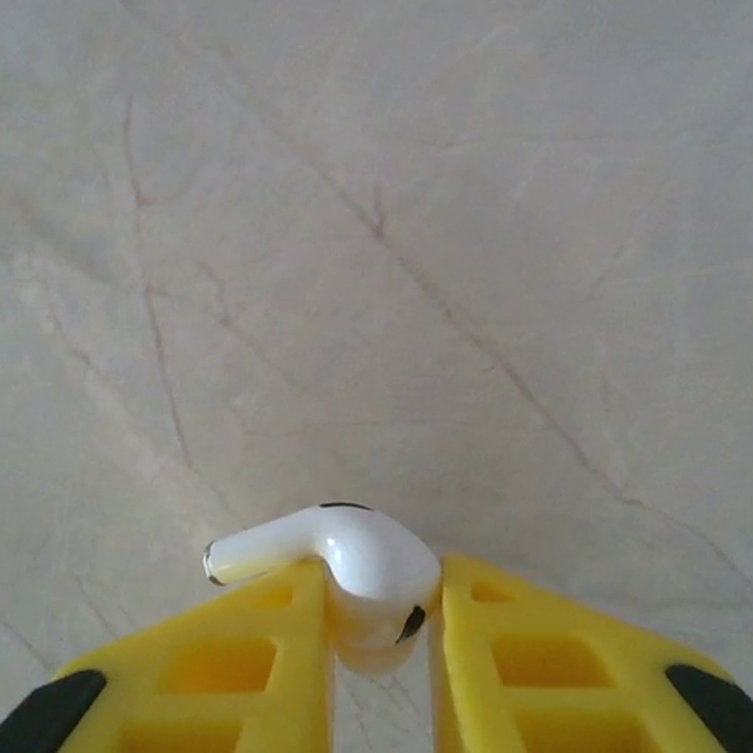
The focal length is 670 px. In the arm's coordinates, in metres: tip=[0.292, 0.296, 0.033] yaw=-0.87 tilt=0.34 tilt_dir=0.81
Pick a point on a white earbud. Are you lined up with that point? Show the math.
White earbud: at (345, 560)
Spot straight below the gripper: (381, 599)
Offset right in the image ≈ -0.005 m
Offset up in the image ≈ 0.008 m
Image right, in the arm's axes = (cos(yaw), sin(yaw)) = (cos(-0.87), sin(-0.87)) = (0.645, -0.764)
Image up, in the arm's axes = (-sin(yaw), cos(yaw)) = (0.764, 0.645)
Move = offset right × image right + offset up × image up = -0.005 × (0.645, -0.764) + 0.008 × (0.764, 0.645) = (0.003, 0.009) m
Target = tip + move = (0.292, 0.296) + (0.003, 0.009) = (0.295, 0.305) m
Length of the move = √(0.003² + 0.009²) = 0.009 m
Lined up (within 0.02 m)? 0.009 < 0.02, so yes
